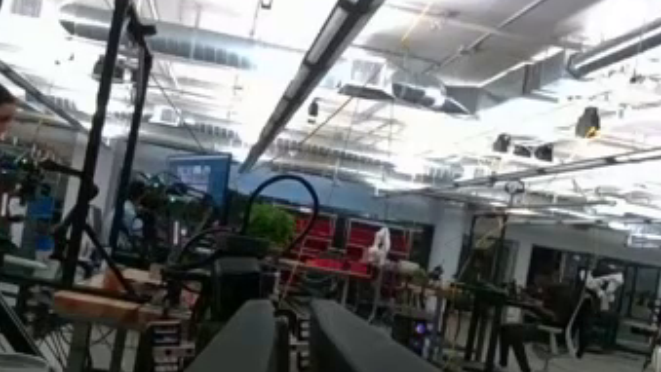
Seen from the camera, point (578,369) lies at a depth of 5.5 m.
The Euclidean distance from point (630,306) to point (568,283) measures 0.6 m.
Point (246,326) is at a depth of 0.1 m.
Along the camera's viewing axis, point (529,363) is 5.5 m out.
